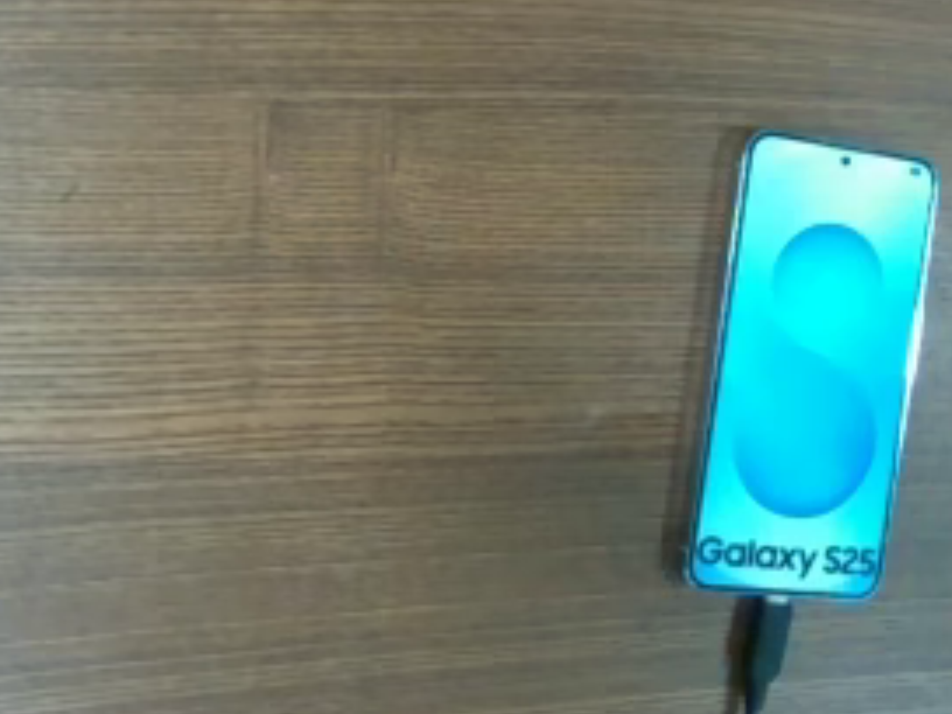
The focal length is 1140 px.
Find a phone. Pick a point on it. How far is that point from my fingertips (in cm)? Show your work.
Where the fingertips would meet: at (484, 625), depth: about 9.5 cm
Phone: at (817, 348), depth: about 36.5 cm
Forward = object depth - fingertip depth = 36.5 - 9.5 = 27.0 cm
Right of the fingertips: about 10.5 cm
Down from the fingertips: about 0.6 cm
Distance = sqrt(forward^2 + right^2 + down^2) = sqrt(27.0^2 + 10.5^2 + 0.6^2) = 29.0 cm
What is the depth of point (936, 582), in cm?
38.8
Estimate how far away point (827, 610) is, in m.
0.377
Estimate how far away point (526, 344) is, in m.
0.347
